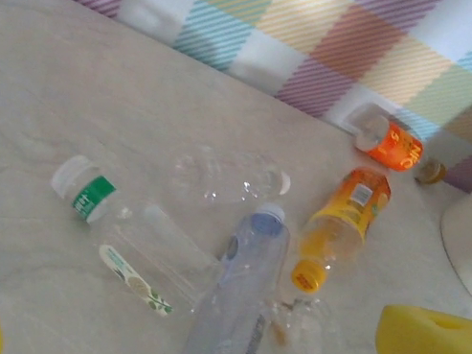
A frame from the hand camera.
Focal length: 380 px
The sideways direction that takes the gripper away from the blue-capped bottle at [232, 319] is left.
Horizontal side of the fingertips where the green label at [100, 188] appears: left
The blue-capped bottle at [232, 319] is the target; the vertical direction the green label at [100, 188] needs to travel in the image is down.
